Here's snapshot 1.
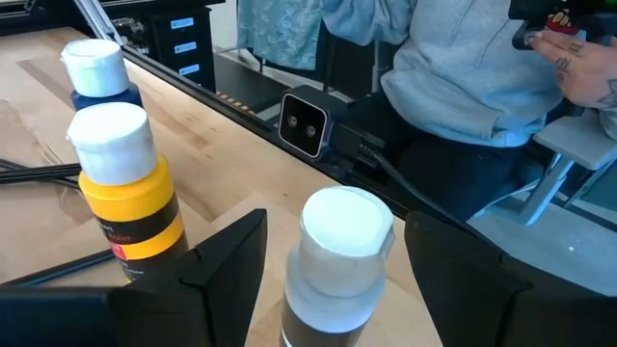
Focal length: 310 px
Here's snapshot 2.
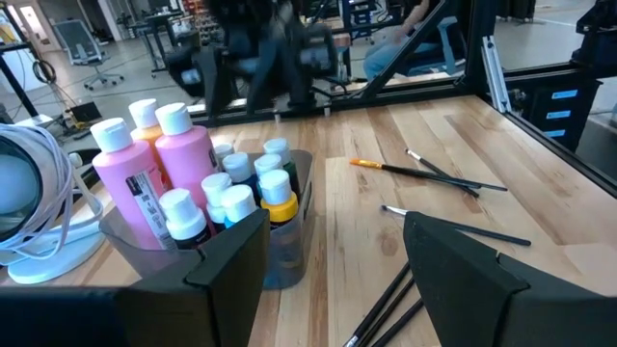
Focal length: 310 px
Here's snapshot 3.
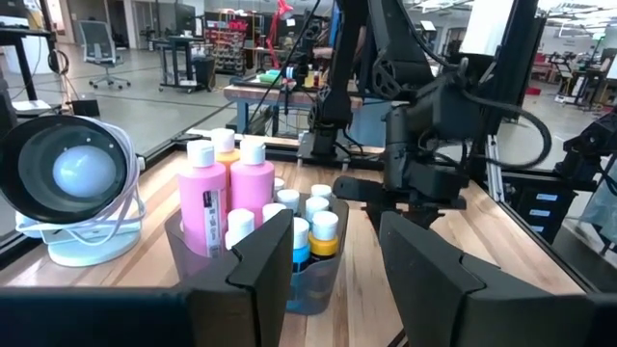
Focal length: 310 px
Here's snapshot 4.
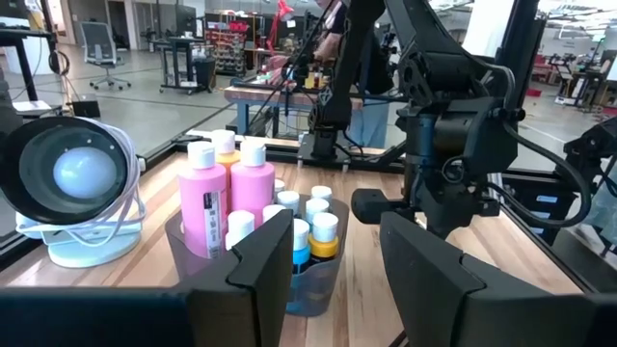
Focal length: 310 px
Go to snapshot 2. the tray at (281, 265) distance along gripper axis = 13.6 centimeters
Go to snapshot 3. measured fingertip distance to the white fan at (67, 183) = 34.5 centimeters
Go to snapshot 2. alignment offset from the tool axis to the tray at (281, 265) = 3.7 centimeters left; 11.3 centimeters down
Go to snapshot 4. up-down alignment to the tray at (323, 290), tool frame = 17.0 centimeters down
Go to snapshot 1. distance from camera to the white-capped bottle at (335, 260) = 8.3 centimeters
